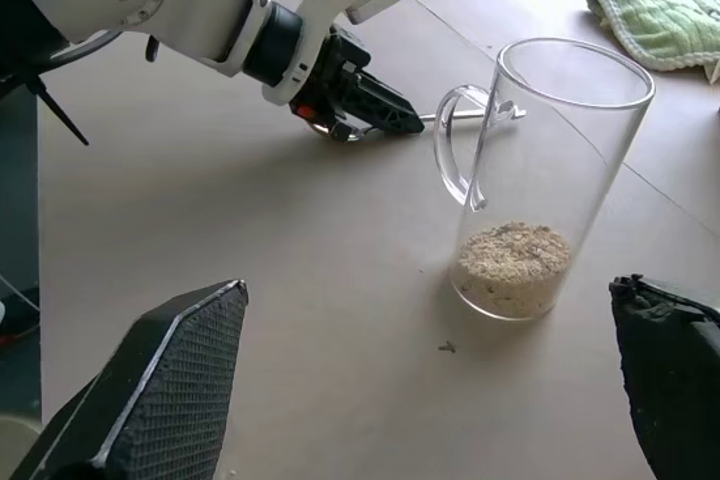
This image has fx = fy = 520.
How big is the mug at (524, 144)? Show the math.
True size ≈ 13.5 cm
Edges: (456, 289), (575, 40)
Apparent size = sqrt((575 - 456)^2 + (289 - 40)^2) = 276 px
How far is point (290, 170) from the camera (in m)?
0.352
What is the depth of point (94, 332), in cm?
25.3
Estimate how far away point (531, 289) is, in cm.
26.0
